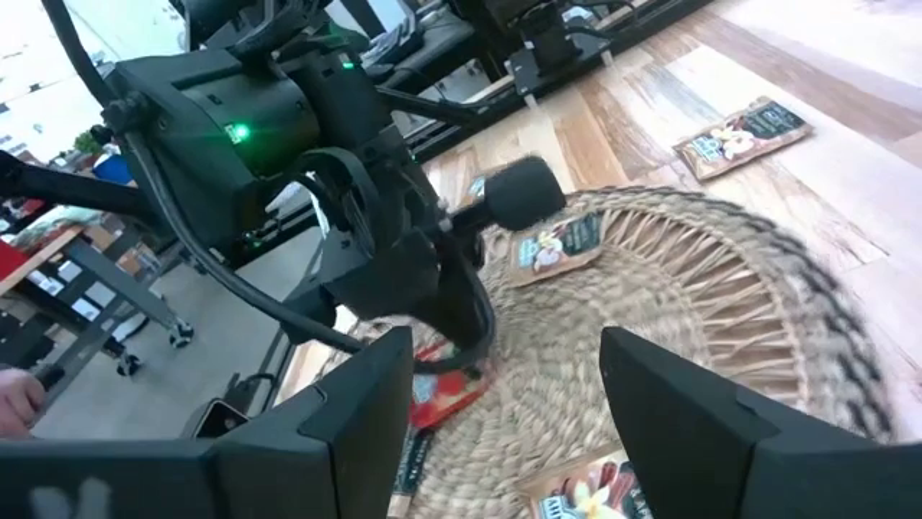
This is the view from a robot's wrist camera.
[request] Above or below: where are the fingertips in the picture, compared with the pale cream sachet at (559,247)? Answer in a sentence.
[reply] The fingertips appear below the pale cream sachet at (559,247) in the picture.
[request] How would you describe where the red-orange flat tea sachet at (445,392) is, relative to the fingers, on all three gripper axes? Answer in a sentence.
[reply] 2.2 cm left, 13.1 cm down and 16.1 cm forward to get there.
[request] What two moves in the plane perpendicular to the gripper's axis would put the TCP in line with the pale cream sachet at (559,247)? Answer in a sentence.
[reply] Aligning the claw with the pale cream sachet at (559,247) in the end effector's frame takes 6.4 cm right and 6.0 cm down.
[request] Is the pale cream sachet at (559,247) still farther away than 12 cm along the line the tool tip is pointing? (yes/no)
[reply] Yes.
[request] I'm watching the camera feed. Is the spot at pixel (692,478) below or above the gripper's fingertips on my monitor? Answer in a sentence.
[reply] The spot at pixel (692,478) appears below the gripper's fingertips in the photo.
